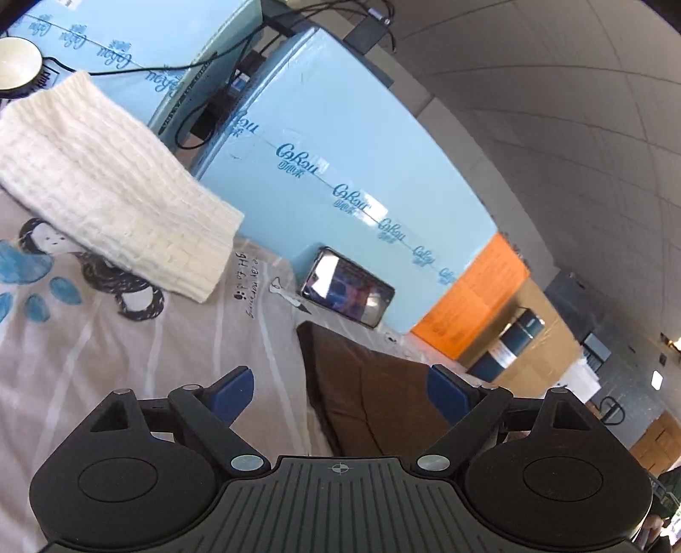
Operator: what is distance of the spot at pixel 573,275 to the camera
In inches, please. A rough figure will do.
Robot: 198
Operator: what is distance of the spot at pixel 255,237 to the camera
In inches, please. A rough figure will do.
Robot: 14
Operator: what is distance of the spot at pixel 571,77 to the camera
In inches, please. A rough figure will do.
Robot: 57
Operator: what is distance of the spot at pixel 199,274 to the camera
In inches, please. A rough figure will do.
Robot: 9
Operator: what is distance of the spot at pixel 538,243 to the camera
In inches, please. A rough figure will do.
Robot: 197
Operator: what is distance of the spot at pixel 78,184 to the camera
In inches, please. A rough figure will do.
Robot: 6
